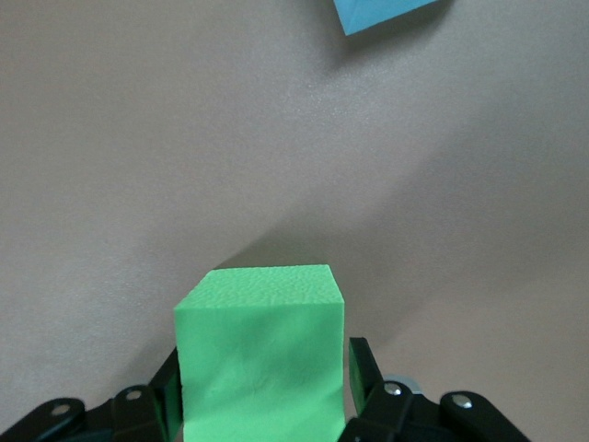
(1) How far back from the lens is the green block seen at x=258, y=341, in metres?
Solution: 0.125
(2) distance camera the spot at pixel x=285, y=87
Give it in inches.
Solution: 6.8
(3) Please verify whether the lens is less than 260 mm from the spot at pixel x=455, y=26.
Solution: Yes
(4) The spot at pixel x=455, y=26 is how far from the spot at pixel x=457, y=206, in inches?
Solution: 3.5
